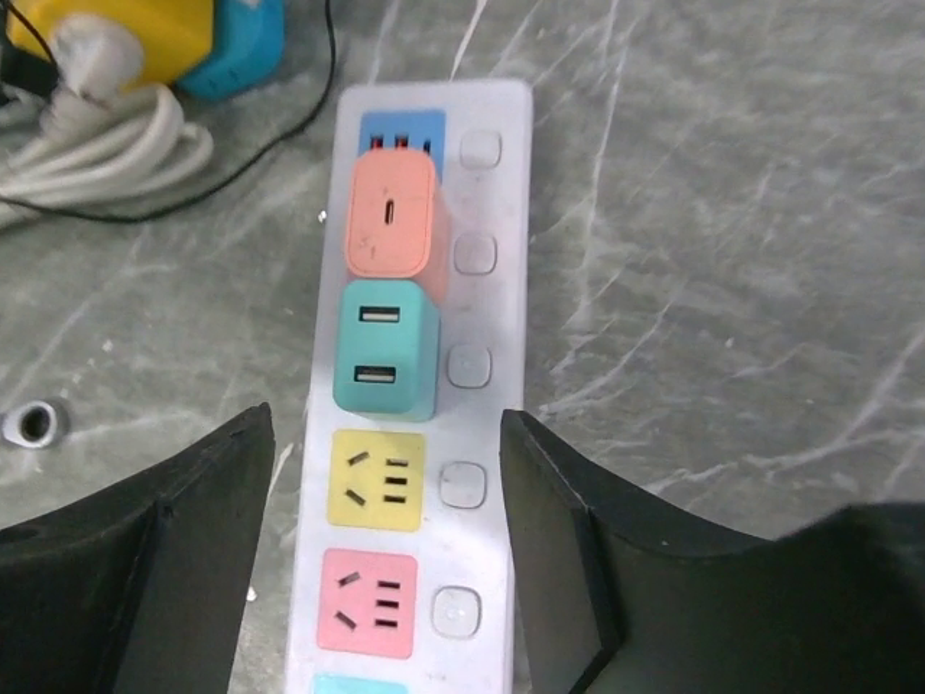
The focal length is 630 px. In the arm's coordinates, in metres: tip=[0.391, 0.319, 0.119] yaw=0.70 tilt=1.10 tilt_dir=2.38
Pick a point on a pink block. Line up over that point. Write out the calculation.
Pink block: pixel (367, 581)
Where the gripper would land: (439, 442)
Offset right in the image ≈ -0.026 m
Offset up in the image ≈ -0.048 m
Image right, in the arm's axes = (cos(yaw), sin(yaw)) = (cos(0.70), sin(0.70)) = (0.765, 0.644)
Image up, in the arm's axes = (-sin(yaw), cos(yaw)) = (-0.644, 0.765)
Move = offset right · image right + offset up · image up = -0.026 · (0.765, 0.644) + (-0.048) · (-0.644, 0.765) = (0.011, -0.053) m
Target = tip + move = (0.391, 0.319) + (0.011, -0.053) = (0.402, 0.266) m
Length of the move = √(0.011² + (-0.053)²) = 0.054 m
Lined up before the move (within 0.02 m)? 0.054 ≥ 0.02, so no
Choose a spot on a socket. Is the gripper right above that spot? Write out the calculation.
Socket: pixel (376, 483)
Where the gripper would land: (439, 442)
Offset right in the image ≈ -0.022 m
Offset up in the image ≈ -0.014 m
Image right, in the arm's axes = (cos(yaw), sin(yaw)) = (cos(0.70), sin(0.70)) = (0.765, 0.644)
Image up, in the arm's axes = (-sin(yaw), cos(yaw)) = (-0.644, 0.765)
Move = offset right · image right + offset up · image up = -0.022 · (0.765, 0.644) + (-0.014) · (-0.644, 0.765) = (-0.008, -0.025) m
Target = tip + move = (0.391, 0.319) + (-0.008, -0.025) = (0.383, 0.294) m
Length of the move = √((-0.008)² + (-0.025)²) = 0.026 m
Lined up (within 0.02 m)? 0.026 ≥ 0.02, so no
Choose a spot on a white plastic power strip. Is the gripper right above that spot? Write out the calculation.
White plastic power strip: pixel (432, 571)
Where the gripper would land: (439, 442)
Offset right in the image ≈ -0.003 m
Offset up in the image ≈ -0.044 m
Image right, in the arm's axes = (cos(yaw), sin(yaw)) = (cos(0.70), sin(0.70)) = (0.765, 0.644)
Image up, in the arm's axes = (-sin(yaw), cos(yaw)) = (-0.644, 0.765)
Move = offset right · image right + offset up · image up = -0.003 · (0.765, 0.644) + (-0.044) · (-0.644, 0.765) = (0.026, -0.036) m
Target = tip + move = (0.391, 0.319) + (0.026, -0.036) = (0.417, 0.283) m
Length of the move = √(0.026² + (-0.036)²) = 0.044 m
Lined up (within 0.02 m)? 0.044 ≥ 0.02, so no
